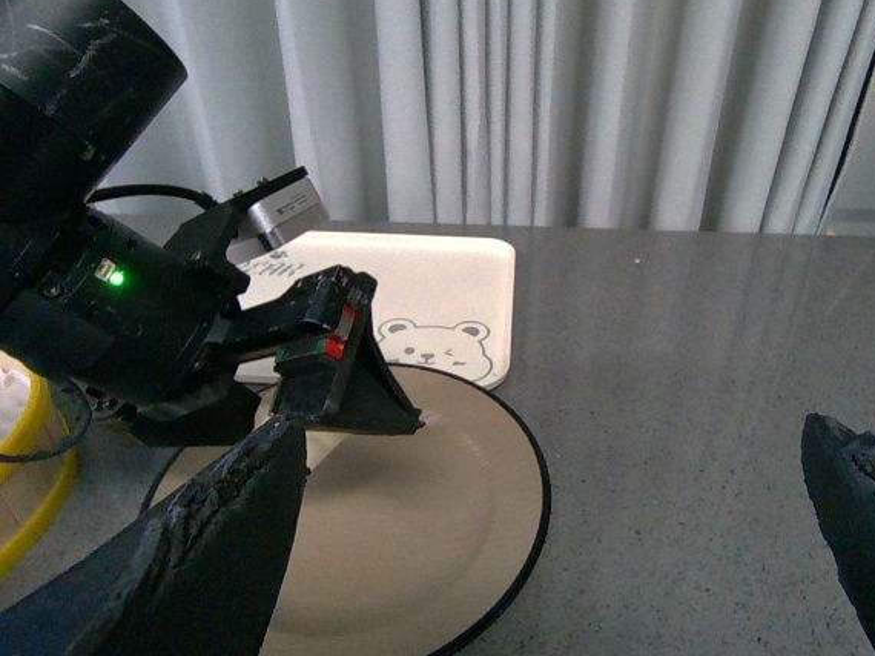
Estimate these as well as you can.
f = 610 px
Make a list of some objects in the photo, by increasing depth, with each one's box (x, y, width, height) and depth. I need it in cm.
- round beige placemat: [154, 367, 396, 287]; 34.6 cm
- yellow and white container: [0, 353, 77, 223]; 35.3 cm
- white bear tray: [238, 232, 278, 157]; 59.2 cm

